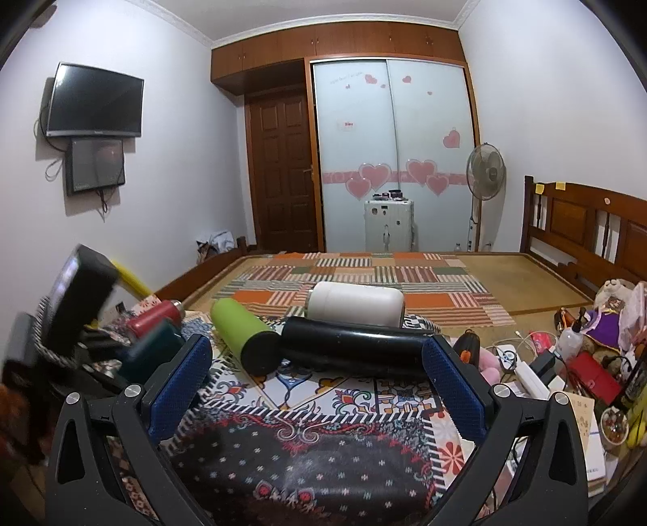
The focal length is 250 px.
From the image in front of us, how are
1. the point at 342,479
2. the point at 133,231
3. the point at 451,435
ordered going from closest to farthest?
the point at 342,479 → the point at 451,435 → the point at 133,231

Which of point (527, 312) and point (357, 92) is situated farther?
point (357, 92)

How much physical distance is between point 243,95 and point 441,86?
2.27 metres

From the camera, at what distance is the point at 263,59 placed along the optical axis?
175.5cm

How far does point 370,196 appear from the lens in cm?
211.3

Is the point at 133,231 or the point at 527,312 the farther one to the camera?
the point at 133,231

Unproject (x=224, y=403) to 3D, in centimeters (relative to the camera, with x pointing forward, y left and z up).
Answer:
(25.2, 10.8, -16.0)

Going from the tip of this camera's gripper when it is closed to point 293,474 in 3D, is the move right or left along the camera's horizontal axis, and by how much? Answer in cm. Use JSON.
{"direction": "left", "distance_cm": 2.1}

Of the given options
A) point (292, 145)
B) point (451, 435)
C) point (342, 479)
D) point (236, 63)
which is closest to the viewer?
point (342, 479)

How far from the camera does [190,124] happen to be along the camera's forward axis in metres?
1.72

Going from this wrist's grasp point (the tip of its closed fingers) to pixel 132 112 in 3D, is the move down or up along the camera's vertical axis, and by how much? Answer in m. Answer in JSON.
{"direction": "up", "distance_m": 0.997}

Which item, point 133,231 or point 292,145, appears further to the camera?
point 292,145

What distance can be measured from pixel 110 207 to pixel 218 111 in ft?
5.61

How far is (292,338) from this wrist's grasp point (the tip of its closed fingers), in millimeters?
180

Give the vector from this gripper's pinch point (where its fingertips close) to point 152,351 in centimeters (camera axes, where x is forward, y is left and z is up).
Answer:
(2.1, 12.4, -2.6)

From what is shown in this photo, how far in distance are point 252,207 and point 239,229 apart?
33.3 centimetres

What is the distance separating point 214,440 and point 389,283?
36.42 inches

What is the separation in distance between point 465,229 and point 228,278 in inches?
80.42

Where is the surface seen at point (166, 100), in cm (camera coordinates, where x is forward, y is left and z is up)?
(135.2, 116.3, 130.8)

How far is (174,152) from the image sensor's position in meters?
1.60

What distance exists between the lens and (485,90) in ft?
4.37

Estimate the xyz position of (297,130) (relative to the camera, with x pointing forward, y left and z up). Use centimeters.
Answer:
(253.9, 20.7, 157.5)

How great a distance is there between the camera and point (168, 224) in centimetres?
161.0

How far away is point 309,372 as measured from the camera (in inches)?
12.05

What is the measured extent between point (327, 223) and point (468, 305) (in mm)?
1649

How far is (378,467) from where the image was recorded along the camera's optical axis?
0.16 meters

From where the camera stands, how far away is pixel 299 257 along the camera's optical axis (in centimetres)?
145.8
